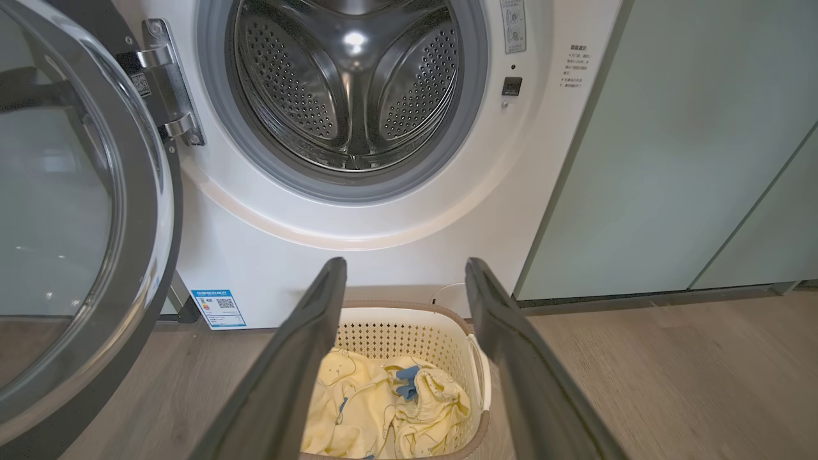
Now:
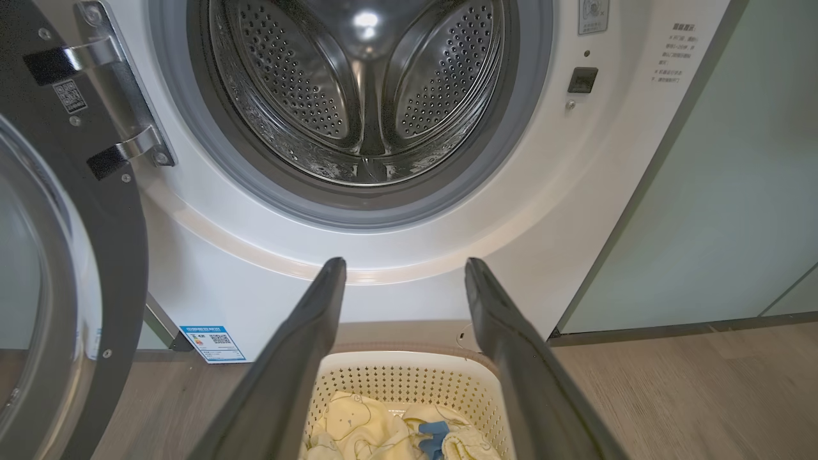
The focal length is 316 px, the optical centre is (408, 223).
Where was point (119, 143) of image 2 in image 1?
[167, 123]
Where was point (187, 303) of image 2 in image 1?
[201, 269]
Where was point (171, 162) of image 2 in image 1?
[201, 142]
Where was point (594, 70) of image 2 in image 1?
[519, 79]
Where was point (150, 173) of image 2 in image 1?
[183, 151]
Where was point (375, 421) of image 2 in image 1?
[359, 372]
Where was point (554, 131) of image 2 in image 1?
[494, 125]
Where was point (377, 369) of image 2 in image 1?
[361, 326]
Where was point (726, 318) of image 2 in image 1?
[659, 290]
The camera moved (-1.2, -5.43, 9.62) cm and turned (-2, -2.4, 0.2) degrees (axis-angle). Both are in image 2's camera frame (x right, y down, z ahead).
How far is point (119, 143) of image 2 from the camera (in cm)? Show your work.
Same point in image 1: (167, 123)
Lens distortion: too large to triangulate
Depth by eye ≈ 24.8 cm
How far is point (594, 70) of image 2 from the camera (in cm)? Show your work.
Same point in image 1: (519, 79)
Lens distortion: small
With the camera's turn undone = (519, 79) rotated by (2, 2.4, -0.2) degrees = (536, 63)
Shift in x = 536 - 594 = -58 px
Pixels from centre = 536 - 408 = 128 px
Depth = (focal length * move right - pixels from centre * move ahead) / shift = (316 * (-1.2) - 128 * 9.62) / (-58) = (-379.2 - 1231.36) / (-58) = -1610.56 / (-58) = 27.8 cm
